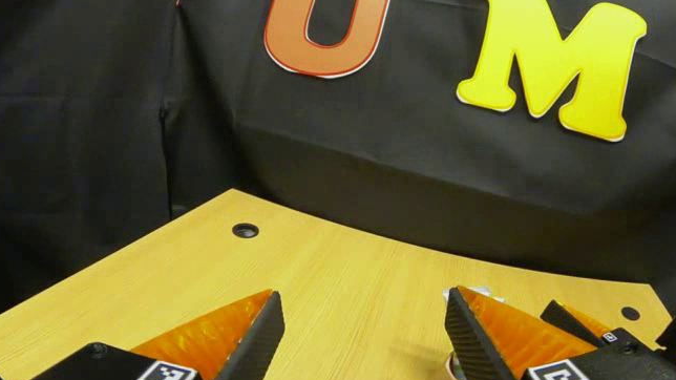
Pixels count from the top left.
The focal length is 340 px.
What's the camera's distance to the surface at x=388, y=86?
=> Approximately 58.1cm.
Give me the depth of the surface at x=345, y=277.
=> Approximately 53.8cm.
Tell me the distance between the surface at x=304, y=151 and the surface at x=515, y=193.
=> Approximately 42.0cm.
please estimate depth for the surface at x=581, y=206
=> Approximately 51.8cm.
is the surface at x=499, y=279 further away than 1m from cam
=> No.
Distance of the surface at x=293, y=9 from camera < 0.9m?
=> Yes.
